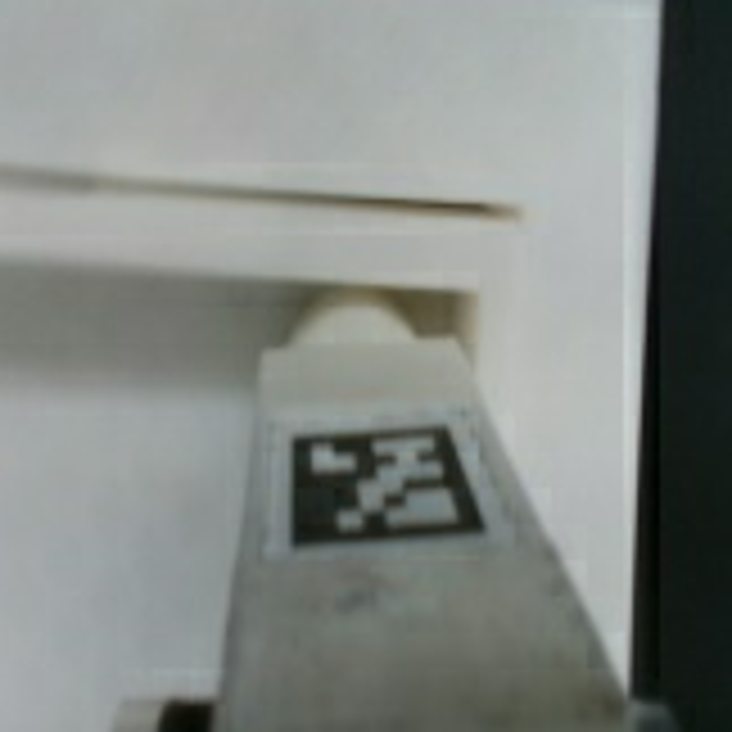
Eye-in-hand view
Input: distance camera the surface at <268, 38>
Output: Approx. 108 mm.
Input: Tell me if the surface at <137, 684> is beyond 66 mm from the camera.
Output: Yes.
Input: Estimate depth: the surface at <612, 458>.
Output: Approx. 116 mm.
